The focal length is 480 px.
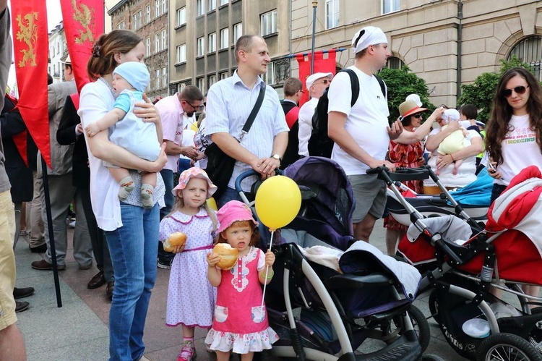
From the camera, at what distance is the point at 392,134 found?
3.87 m

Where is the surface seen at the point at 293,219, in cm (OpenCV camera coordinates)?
(13, 23, 288)

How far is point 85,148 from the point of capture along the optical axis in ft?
14.1

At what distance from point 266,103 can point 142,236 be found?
4.45 feet

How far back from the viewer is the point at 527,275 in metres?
2.72

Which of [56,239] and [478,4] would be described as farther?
[478,4]

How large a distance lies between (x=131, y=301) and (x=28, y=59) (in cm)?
232

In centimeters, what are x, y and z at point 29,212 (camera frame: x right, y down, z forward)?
(-351, 46, 699)

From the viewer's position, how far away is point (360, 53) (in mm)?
3879

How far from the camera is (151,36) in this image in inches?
1537

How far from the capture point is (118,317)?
2.64 m

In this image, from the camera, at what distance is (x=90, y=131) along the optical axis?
2.54 m

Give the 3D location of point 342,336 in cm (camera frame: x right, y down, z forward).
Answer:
(36, 78, 243)

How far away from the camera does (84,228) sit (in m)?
4.91

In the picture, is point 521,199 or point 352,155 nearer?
point 521,199

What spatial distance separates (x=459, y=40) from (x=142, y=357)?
56.4ft

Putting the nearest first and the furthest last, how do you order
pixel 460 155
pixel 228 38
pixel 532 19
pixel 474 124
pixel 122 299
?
pixel 122 299, pixel 460 155, pixel 474 124, pixel 532 19, pixel 228 38

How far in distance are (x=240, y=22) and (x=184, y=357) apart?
26694 millimetres

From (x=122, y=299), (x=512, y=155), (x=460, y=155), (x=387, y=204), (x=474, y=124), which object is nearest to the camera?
(x=122, y=299)

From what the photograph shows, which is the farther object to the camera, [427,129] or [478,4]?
[478,4]

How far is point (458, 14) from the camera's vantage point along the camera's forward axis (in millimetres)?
17094

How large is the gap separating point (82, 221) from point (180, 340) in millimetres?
2054

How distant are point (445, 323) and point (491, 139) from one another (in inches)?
58.6
